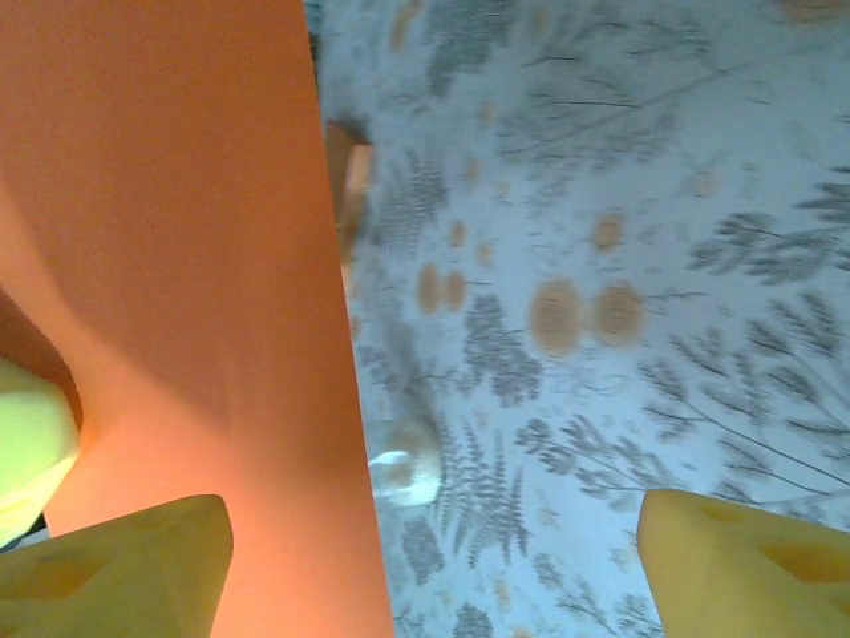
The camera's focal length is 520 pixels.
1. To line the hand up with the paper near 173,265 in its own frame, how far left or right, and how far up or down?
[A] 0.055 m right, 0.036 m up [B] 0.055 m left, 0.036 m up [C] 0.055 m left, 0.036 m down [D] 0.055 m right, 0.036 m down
B
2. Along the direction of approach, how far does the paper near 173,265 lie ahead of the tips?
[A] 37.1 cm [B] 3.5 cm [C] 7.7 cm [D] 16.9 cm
B
